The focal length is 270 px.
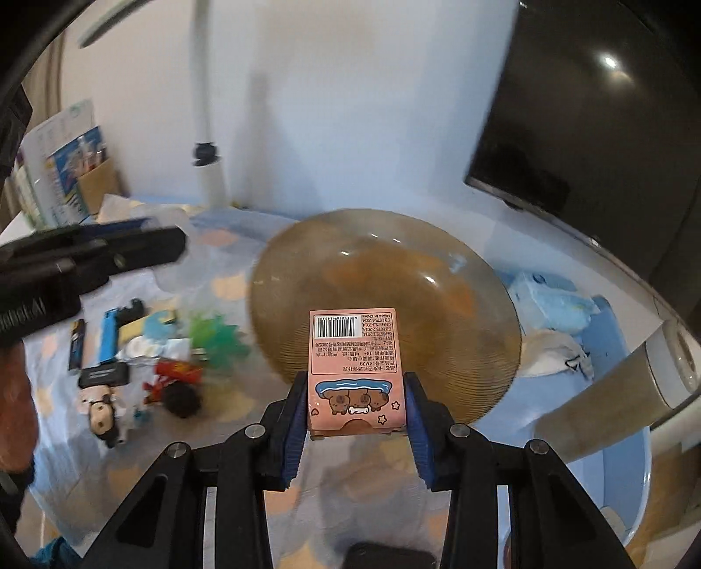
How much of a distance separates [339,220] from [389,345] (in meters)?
0.229

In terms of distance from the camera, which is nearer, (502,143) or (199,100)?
(502,143)

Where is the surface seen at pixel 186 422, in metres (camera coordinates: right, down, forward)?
(-0.153, 0.105, 0.199)

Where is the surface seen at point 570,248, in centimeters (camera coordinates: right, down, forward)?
(36.3, -10.0, 33.4)

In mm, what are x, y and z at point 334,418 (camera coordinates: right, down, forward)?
(-7, 43, 99)

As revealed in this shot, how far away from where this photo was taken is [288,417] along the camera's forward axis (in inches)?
3.37

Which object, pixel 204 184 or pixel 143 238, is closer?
pixel 143 238

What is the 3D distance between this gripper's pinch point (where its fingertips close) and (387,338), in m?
0.030

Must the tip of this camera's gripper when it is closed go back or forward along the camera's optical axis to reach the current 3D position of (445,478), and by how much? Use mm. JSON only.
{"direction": "back", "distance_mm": 68}

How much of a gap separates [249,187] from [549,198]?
1.419 ft

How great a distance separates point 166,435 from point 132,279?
0.768 ft

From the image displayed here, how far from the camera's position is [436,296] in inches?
12.64

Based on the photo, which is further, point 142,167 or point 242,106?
point 142,167

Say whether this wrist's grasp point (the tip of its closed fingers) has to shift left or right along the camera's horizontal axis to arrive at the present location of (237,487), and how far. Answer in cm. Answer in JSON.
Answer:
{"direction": "left", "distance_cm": 2.9}

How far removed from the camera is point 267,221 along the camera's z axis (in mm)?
346

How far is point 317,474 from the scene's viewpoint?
192mm

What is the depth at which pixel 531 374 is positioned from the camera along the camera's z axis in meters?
0.284

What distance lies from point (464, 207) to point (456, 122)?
0.127 meters

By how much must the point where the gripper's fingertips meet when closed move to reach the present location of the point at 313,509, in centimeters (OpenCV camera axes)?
(-3.3, 12.5, 4.2)

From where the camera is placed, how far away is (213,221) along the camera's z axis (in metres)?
0.340

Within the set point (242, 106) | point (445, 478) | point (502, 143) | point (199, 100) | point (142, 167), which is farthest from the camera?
point (142, 167)

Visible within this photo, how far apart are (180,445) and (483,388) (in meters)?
0.244

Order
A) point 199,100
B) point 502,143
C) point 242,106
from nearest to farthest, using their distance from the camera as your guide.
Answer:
point 502,143, point 199,100, point 242,106

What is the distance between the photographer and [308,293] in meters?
0.295

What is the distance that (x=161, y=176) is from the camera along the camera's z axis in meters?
0.396

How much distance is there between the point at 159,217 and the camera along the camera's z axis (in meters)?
0.344

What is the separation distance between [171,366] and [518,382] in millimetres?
378
